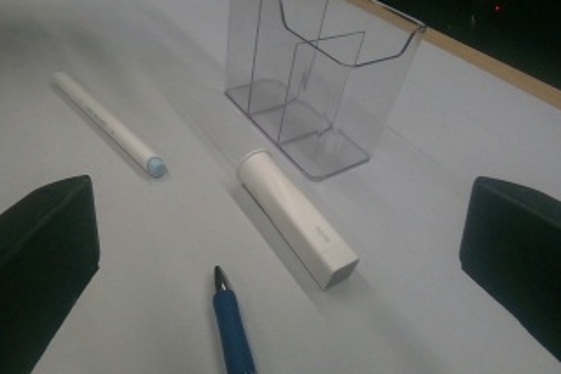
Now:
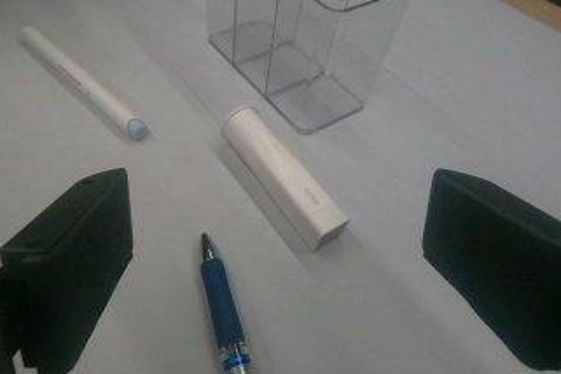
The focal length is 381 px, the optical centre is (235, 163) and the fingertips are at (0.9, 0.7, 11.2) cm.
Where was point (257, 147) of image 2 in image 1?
[271, 187]
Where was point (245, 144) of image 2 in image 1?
[258, 184]
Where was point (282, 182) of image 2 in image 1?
[294, 220]
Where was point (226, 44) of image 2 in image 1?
[242, 97]
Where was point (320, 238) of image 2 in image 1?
[331, 276]
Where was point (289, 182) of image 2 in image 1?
[301, 220]
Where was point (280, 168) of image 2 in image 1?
[292, 207]
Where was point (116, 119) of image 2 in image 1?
[137, 157]
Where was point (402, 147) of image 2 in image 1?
[407, 197]
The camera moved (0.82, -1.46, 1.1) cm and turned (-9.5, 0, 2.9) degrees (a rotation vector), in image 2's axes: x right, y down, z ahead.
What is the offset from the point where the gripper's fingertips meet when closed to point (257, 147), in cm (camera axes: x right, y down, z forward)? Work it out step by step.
Same point in image 1: (271, 187)
Lens distortion: small
Without the rotation = (271, 187) rotated by (9.5, 0, -2.9) degrees = (271, 122)
Disparity in y = 122 - 147 = -25 px
Pixels from centre = 122 - 163 = -41 px
Depth = (focal length × move down - pixels from centre × move ahead) / disparity = (381 × (-1.46) - (-41) × 1.1) / (-25) = (-556.26 - (-45.1)) / (-25) = -511.16 / (-25) = 20.4 cm
Right of the camera = (x - centre x) × depth / focal length = (257 - 235) × 20.4 / 381 = 1.2 cm
Down from the camera = (y - centre y) × depth / focal length = (147 - 163) × 20.4 / 381 = -0.9 cm
From the fingertips = (right, down, depth) - fingertips = (1.2, -0.9, 20.4) - (0.9, 0.7, 11.2) = (0.3, -1.6, 9.2) cm
Between the fingers? no
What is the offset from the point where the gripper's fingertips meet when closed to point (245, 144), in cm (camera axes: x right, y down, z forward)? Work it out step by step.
Same point in image 1: (258, 184)
Lens distortion: small
Without the rotation = (258, 184) rotated by (9.5, 0, -2.9) degrees = (258, 119)
Disparity in y = 119 - 144 = -25 px
Pixels from centre = 119 - 163 = -44 px
Depth = (focal length × move down - pixels from centre × move ahead) / disparity = (381 × (-1.46) - (-44) × 1.1) / (-25) = (-556.26 - (-48.4)) / (-25) = -507.86 / (-25) = 20.3 cm
Right of the camera = (x - centre x) × depth / focal length = (245 - 235) × 20.3 / 381 = 0.5 cm
Down from the camera = (y - centre y) × depth / focal length = (144 - 163) × 20.3 / 381 = -1.0 cm
From the fingertips = (right, down, depth) - fingertips = (0.5, -1.0, 20.3) - (0.9, 0.7, 11.2) = (-0.4, -1.7, 9.1) cm
Between the fingers? no
